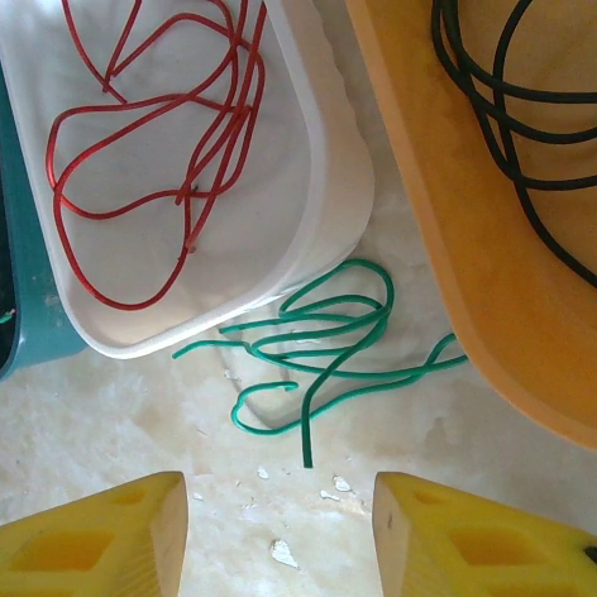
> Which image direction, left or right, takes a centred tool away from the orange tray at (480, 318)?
Left
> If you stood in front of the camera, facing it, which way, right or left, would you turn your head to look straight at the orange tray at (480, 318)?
Left
